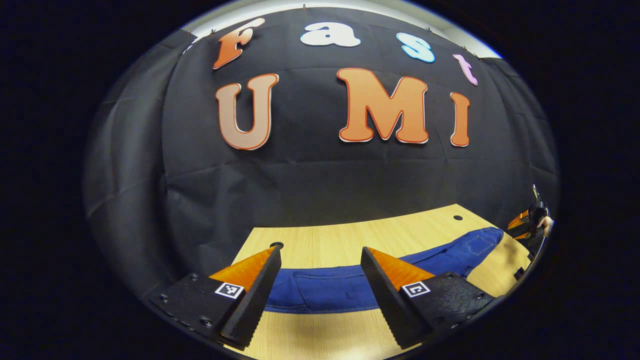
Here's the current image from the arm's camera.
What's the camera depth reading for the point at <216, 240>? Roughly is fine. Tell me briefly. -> Approximately 0.64 metres.
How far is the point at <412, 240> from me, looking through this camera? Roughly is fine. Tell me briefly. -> Depth: 0.55 metres.
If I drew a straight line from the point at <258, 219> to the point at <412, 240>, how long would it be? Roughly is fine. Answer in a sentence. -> The distance is about 0.70 metres.
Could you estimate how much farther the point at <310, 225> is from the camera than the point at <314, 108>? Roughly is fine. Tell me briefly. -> by 0.24 metres
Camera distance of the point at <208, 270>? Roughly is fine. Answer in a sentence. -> The point at <208, 270> sits about 0.58 metres away.
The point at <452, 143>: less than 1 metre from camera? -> Yes.
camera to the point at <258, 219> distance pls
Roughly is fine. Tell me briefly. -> Somewhere near 0.72 metres.
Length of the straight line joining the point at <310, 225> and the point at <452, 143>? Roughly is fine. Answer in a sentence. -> My estimate is 0.85 metres.
